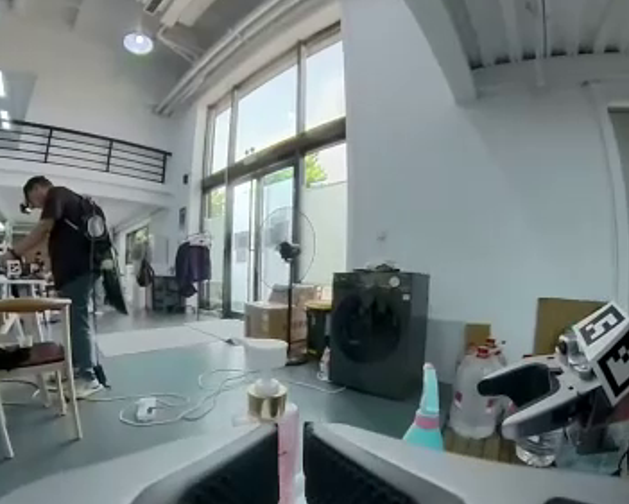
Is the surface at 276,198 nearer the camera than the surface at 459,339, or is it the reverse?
The surface at 459,339
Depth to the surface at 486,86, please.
2.28 m
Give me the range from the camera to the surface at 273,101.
4.73 m
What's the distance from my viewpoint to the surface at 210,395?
1.66 m
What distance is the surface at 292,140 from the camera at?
4.14 m
